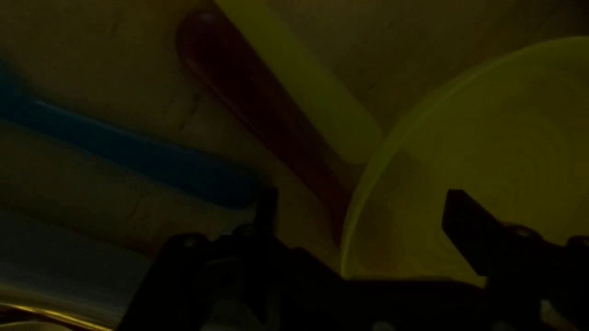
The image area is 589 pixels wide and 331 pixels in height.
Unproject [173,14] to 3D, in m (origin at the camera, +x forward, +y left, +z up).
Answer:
(0.116, 0.042, 0.052)

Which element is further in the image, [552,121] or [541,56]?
[552,121]

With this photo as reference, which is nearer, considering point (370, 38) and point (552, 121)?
point (370, 38)

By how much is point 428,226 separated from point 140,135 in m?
0.15

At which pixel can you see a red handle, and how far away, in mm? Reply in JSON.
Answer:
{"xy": [258, 101], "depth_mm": 136}

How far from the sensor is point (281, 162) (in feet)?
0.50

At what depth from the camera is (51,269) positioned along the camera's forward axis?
0.371 ft

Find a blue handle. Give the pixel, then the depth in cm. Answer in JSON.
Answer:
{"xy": [138, 158], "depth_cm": 13.7}

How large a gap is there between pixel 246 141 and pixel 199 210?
41mm

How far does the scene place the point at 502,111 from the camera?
0.16 metres

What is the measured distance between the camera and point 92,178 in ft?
0.46

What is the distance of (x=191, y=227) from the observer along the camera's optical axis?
161 millimetres

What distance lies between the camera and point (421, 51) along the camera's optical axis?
0.14m

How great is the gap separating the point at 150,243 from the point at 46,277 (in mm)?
51

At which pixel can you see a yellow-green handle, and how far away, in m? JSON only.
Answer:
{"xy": [308, 87], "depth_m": 0.138}

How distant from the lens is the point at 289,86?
136 millimetres

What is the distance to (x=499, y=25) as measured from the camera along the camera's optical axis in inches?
5.59

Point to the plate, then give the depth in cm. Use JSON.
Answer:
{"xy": [483, 128], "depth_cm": 16.6}

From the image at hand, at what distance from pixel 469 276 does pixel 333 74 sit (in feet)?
0.55

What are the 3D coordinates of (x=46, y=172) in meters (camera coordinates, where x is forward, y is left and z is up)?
(0.134, 0.099, -0.002)

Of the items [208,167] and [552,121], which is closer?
[208,167]
